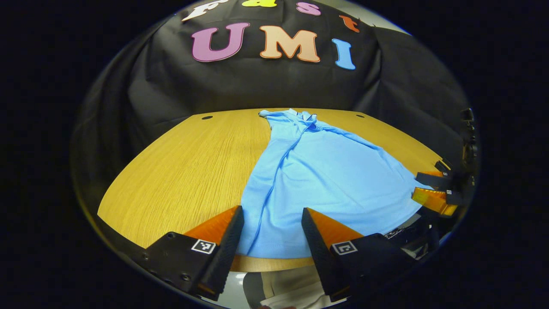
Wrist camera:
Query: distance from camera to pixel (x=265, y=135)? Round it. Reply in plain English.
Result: I'd say 36 centimeters.
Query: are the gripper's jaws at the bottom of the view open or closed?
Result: open, with a gap between them
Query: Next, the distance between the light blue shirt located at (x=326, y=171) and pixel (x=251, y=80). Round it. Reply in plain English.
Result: Approximately 63 centimeters.
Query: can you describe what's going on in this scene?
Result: a piece of blue fabric is spread over a flat surface, with a black and orange gripper reaching in from the bottom and another one at the right. behind it hangs a dark cloth with colourful letters on it. the view is round and curved, like a fisheye lens.
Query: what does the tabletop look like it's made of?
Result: wood
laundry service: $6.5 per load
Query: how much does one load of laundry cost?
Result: one load costs $6.5.
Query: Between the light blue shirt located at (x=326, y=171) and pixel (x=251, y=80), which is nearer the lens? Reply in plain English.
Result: The light blue shirt located at (x=326, y=171), I think.
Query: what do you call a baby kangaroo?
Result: a joey
